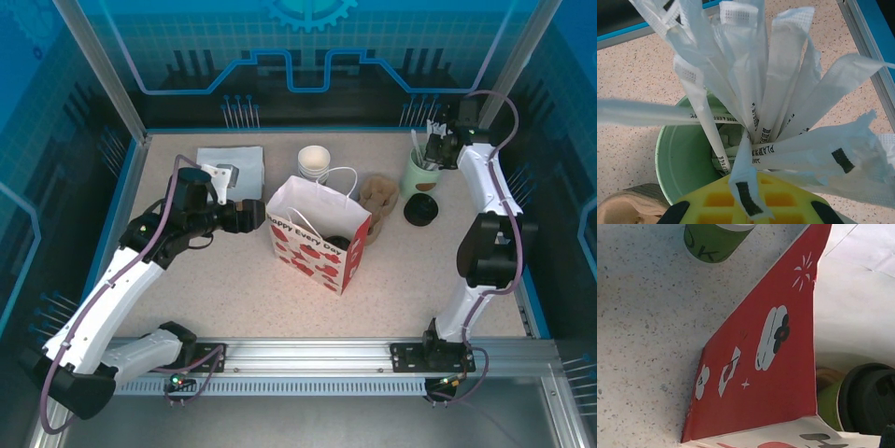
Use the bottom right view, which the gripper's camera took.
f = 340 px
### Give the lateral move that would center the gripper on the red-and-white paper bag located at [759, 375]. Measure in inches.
Maybe 0.5 in to the right.

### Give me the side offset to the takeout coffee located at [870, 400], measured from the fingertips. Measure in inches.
Just about 4.5 in to the right.

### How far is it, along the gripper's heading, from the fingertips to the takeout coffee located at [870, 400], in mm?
Approximately 163 mm.

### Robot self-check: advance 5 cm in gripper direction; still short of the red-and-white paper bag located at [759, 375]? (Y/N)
Y

